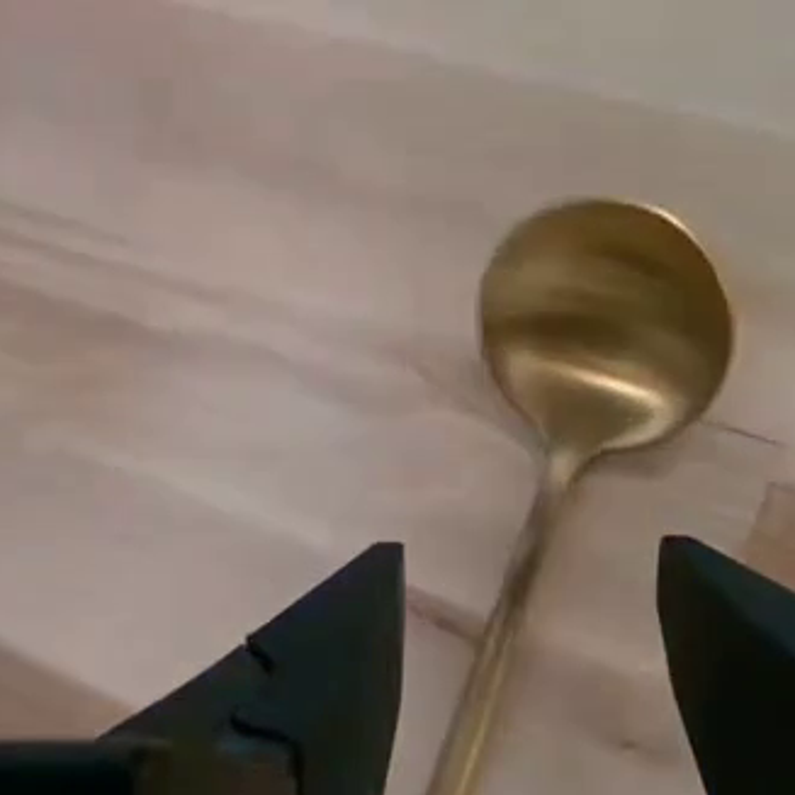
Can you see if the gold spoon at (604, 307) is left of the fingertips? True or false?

False.

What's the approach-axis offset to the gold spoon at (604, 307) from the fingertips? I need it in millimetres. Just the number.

26

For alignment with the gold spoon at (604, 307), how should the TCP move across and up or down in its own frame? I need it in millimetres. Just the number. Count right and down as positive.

11, -32

